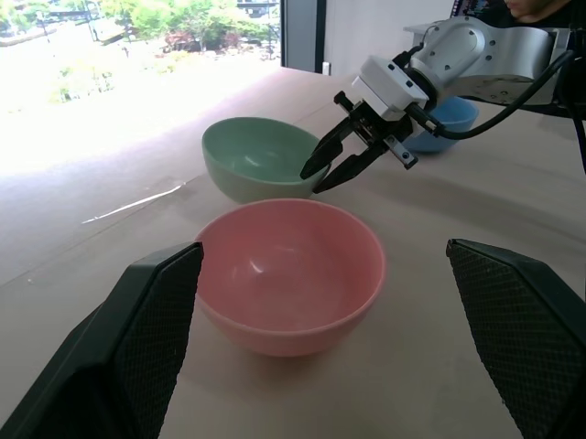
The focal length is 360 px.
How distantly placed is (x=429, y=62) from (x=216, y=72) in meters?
0.603

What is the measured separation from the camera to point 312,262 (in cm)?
28.6

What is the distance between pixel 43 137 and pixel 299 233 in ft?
1.461

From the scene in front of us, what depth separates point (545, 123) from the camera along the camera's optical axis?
1.811 feet

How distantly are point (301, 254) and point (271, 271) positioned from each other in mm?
28

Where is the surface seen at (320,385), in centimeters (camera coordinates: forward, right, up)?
(20.8, 1.6, -9.5)

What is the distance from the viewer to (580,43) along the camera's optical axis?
0.275m

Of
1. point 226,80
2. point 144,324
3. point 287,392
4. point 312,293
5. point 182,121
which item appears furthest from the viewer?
point 226,80

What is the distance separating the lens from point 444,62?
29.9cm

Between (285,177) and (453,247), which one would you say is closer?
(453,247)

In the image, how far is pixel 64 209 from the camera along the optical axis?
365mm

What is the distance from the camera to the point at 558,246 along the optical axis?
0.320 metres

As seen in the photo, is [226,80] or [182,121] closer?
[182,121]

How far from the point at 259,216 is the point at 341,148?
11.5cm

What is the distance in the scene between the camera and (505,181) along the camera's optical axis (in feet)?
1.351

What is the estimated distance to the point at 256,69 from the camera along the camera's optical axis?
2.713 ft

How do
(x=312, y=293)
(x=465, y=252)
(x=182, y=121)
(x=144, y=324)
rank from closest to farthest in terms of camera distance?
(x=144, y=324) → (x=465, y=252) → (x=312, y=293) → (x=182, y=121)

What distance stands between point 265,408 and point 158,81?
2.357 feet

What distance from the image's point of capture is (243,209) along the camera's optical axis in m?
0.280

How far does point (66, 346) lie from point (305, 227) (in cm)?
23.5

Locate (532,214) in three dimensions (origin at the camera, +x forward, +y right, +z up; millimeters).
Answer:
(360, 242, 7)

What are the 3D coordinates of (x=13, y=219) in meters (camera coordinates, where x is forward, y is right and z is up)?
(0.352, -0.277, 0.001)

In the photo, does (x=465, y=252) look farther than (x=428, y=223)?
No
